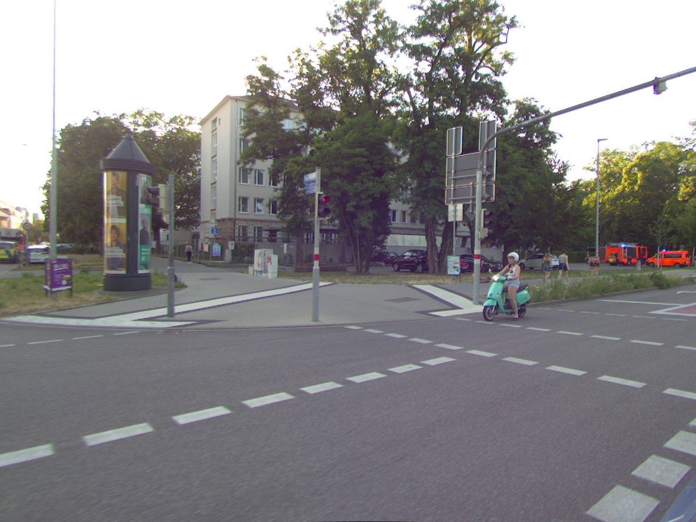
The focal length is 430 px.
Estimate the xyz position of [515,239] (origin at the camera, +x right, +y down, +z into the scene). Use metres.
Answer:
(15.17, -1.91, 38.31)

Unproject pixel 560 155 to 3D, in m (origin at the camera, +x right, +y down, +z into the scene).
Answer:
(15.01, -7.18, 29.82)

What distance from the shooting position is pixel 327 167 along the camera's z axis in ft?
77.6

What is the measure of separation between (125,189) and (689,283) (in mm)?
27522

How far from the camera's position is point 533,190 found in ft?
94.0

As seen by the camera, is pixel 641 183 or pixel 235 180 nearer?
pixel 235 180

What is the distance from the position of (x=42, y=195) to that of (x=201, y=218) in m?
28.0

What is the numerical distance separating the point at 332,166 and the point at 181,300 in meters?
12.9

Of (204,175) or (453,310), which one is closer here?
(453,310)

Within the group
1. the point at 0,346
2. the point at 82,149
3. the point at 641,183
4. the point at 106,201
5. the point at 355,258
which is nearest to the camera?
the point at 0,346

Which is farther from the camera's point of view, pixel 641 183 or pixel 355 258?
pixel 641 183

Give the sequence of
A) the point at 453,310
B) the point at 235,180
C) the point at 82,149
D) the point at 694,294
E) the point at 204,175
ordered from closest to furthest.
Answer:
the point at 453,310 → the point at 694,294 → the point at 82,149 → the point at 235,180 → the point at 204,175

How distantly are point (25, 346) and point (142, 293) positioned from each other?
25.1 ft

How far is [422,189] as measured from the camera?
2492 centimetres

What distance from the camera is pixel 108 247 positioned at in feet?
50.2

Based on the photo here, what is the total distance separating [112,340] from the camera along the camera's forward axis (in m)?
8.07

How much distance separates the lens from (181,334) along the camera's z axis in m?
8.65

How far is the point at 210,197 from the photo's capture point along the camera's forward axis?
55.5 meters

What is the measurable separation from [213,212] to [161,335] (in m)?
48.9

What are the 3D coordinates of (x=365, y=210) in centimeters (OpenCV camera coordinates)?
(101, -278, 2474)

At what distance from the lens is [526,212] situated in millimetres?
29337

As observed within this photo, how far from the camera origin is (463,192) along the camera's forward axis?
47.9 feet

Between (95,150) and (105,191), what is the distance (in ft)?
58.5
